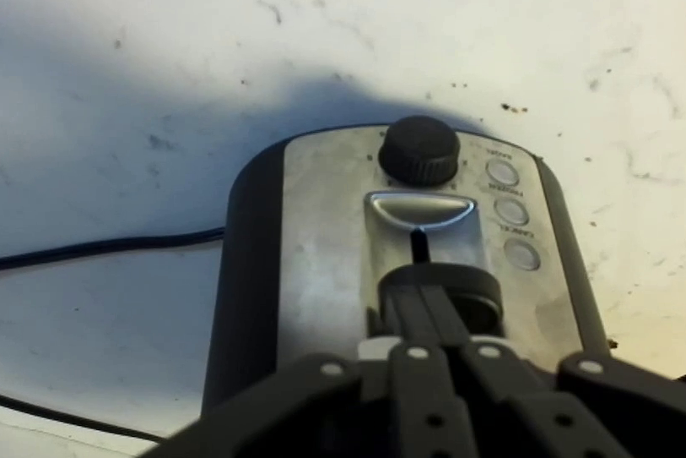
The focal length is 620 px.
Prompt: For my lab report, what is the width of the black dial?
Response: 2.8 centimetres.

Prompt: From the black dial at (x=420, y=149), how far is the black toaster lever at (x=482, y=286)?
Response: 5.9 centimetres.

Prompt: Please tell me whether the black dial or the black toaster lever is farther from the camera.
Response: The black dial.

